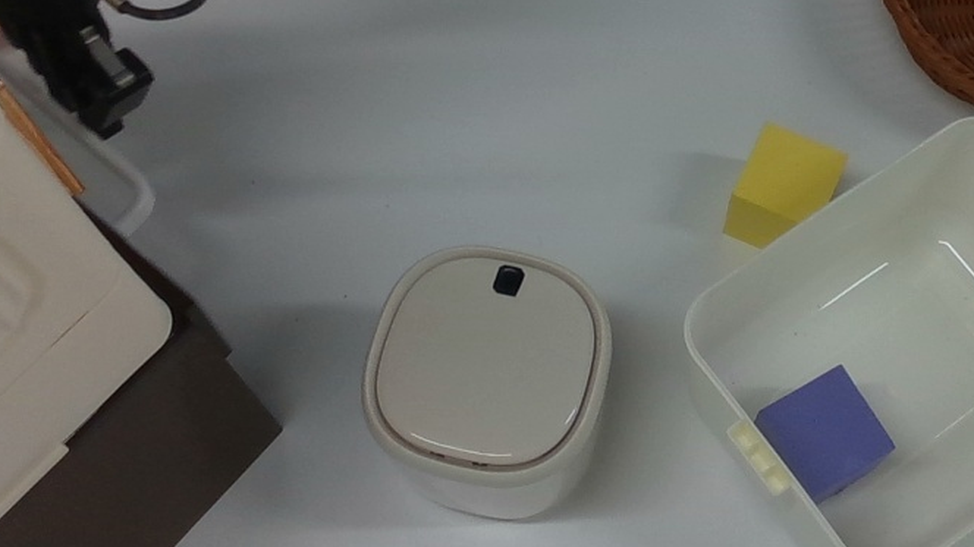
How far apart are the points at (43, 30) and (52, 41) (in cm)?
0.8
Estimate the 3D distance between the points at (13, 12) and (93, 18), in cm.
3.8
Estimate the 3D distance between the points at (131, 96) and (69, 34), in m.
0.046
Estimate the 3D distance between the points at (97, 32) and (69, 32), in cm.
1.5
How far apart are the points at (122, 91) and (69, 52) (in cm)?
3.4
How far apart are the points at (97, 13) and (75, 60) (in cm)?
3.4
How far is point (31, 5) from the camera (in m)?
0.636
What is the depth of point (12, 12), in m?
0.639
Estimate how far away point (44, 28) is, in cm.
67.7
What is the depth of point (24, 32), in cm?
70.4
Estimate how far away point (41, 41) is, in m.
0.676
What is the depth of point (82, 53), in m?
0.672
